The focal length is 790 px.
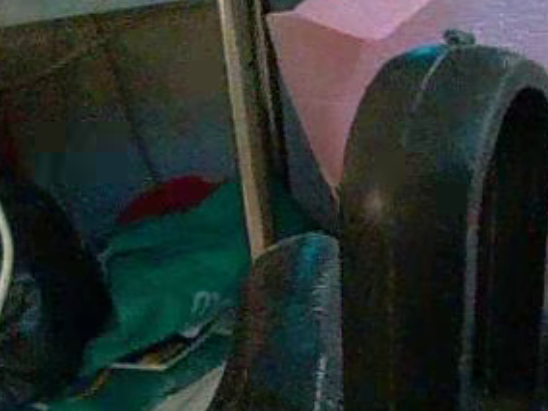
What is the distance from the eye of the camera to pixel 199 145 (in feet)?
3.071

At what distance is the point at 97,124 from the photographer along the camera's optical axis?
3.072 ft

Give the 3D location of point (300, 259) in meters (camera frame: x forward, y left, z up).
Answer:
(0.080, -0.003, -0.006)

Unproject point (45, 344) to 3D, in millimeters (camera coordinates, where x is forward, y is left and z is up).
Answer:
(651, 184, -115)

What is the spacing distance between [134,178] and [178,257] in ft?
0.841

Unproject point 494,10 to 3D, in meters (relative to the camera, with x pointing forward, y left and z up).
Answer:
(0.299, -0.086, 0.075)

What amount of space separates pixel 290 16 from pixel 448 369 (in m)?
0.260

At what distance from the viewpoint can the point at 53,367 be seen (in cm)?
66.0

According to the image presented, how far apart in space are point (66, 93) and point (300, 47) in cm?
66.7

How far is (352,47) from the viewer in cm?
26.8

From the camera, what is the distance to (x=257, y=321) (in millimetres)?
74

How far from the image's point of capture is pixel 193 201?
2.926 feet

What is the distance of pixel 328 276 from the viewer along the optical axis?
77 millimetres

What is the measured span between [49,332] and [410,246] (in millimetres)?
630

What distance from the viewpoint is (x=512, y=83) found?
65mm

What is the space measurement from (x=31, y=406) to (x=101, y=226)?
34.9 centimetres

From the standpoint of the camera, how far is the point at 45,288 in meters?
0.653
